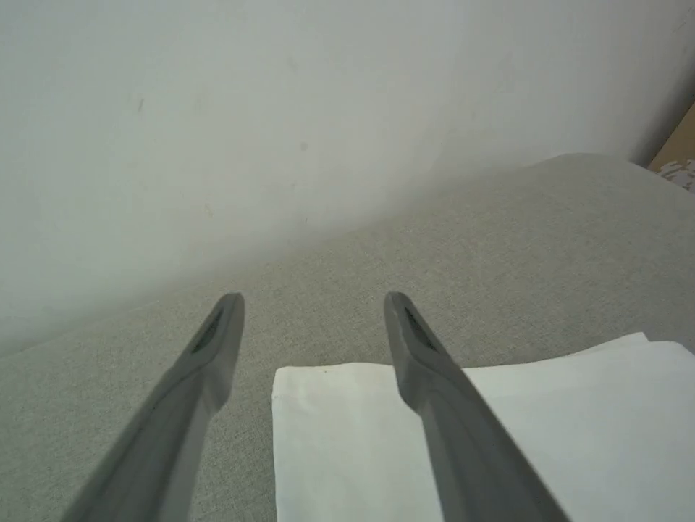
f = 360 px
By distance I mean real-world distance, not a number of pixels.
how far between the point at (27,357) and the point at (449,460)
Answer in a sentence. The segment joining the point at (27,357) and the point at (449,460) has a length of 33.2 cm.
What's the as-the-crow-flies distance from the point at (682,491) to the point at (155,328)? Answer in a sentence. The point at (682,491) and the point at (155,328) sit about 36.7 cm from each other.
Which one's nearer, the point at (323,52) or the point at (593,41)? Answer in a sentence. The point at (323,52) and the point at (593,41) differ in depth, and the closer of them is the point at (323,52).
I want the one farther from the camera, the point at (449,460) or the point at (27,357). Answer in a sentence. From the camera's viewpoint, the farther of the point at (449,460) and the point at (27,357) is the point at (27,357).
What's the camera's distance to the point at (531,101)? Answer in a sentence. Relative to the camera, the point at (531,101) sits at a depth of 55.0 cm.
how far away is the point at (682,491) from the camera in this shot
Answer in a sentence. Relative to the camera, the point at (682,491) sits at a depth of 20.8 cm.
